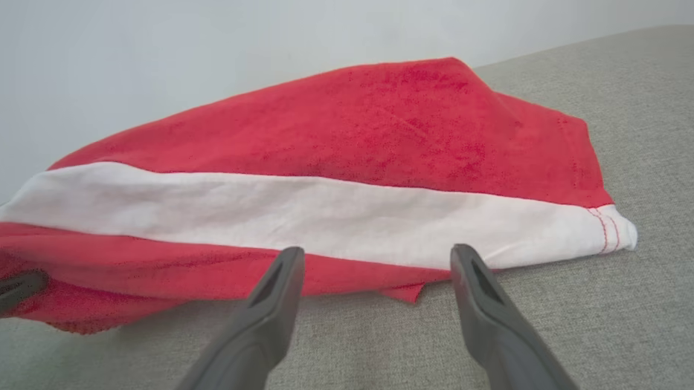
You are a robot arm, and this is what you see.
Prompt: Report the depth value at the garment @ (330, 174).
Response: Its depth is about 18.1 centimeters.

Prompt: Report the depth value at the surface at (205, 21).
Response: Its depth is about 59.8 centimeters.

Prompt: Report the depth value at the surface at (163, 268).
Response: Its depth is about 18.8 centimeters.

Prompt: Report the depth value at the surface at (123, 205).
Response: Its depth is about 19.1 centimeters.

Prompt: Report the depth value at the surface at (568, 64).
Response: Its depth is about 34.0 centimeters.

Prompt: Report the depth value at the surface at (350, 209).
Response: Its depth is about 17.9 centimeters.

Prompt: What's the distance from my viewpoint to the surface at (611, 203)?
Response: Maybe 17.4 centimeters.

